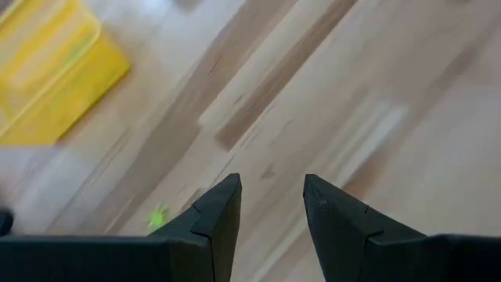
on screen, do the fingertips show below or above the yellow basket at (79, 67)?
Below.

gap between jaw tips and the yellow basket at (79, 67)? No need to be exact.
Roughly 9 inches.

